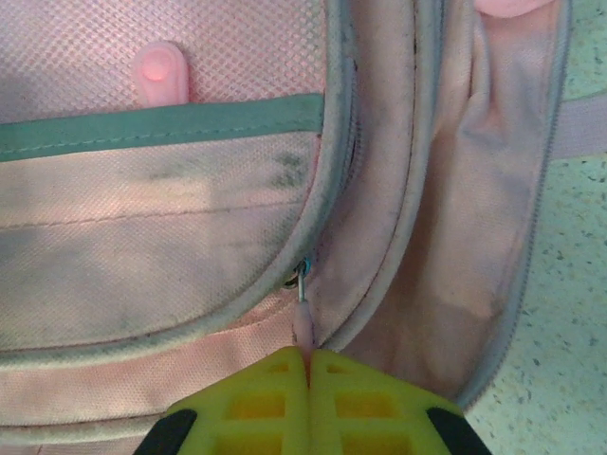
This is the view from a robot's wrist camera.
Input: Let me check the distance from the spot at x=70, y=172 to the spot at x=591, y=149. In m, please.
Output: 0.195 m.
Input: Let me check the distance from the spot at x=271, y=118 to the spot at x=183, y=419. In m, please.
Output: 0.067 m.
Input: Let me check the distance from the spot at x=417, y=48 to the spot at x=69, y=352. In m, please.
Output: 0.118 m.
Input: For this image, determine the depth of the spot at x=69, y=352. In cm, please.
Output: 8.8 cm.
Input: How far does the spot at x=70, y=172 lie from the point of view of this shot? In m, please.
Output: 0.092 m.
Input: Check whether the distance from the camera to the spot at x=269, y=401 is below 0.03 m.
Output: Nope.
